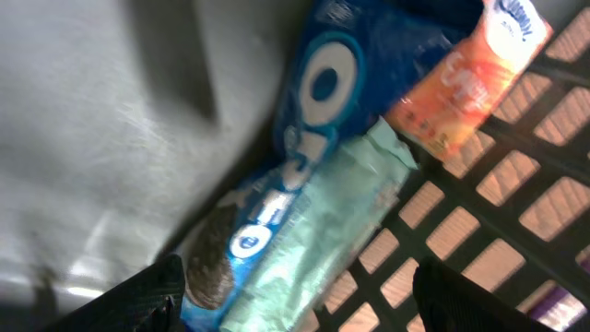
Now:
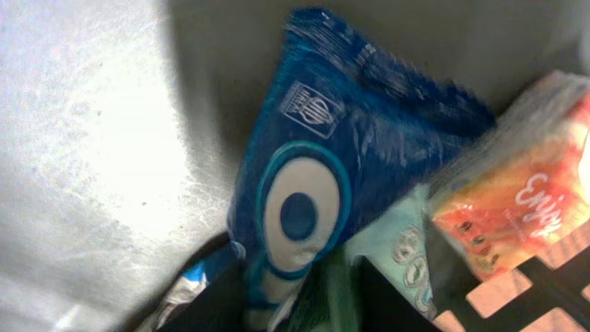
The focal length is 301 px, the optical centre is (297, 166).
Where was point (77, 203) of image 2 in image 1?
[91, 110]
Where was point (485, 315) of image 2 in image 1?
[459, 176]
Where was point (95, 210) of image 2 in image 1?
[107, 116]
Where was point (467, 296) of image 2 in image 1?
[442, 168]
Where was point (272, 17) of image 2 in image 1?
out of view
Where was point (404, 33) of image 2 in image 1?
out of view
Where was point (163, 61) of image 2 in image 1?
out of view
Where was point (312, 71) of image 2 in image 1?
out of view
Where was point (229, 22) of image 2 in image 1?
out of view
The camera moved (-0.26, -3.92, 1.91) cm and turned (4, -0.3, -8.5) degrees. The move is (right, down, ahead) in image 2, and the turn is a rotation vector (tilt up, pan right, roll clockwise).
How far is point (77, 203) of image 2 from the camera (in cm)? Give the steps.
Match in image 1: (91, 110)
Lens distortion: small
Without the rotation = (91, 110) rotated by (-4, 0.3, 8.5) degrees = (105, 103)
Shift in y = 103 - 203 = -100 px
Pixels from centre = 103 - 166 = -63 px
Depth = (focal length * move down - pixels from centre * move ahead) / shift = (301 * (-3.92) - (-63) * 1.91) / (-100) = (-1179.92 - (-120.33)) / (-100) = -1059.59 / (-100) = 10.6 cm
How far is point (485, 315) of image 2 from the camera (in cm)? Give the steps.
Match in image 1: (459, 176)
Lens distortion: small
Without the rotation = (459, 176) rotated by (-4, 0.3, 8.5) degrees = (457, 221)
Shift in y = 221 - 315 = -94 px
Pixels from centre = 221 - 166 = 55 px
Depth = (focal length * move down - pixels from centre * move ahead) / shift = (301 * (-3.92) - 55 * 1.91) / (-94) = (-1179.92 - 105.05) / (-94) = -1284.97 / (-94) = 13.7 cm
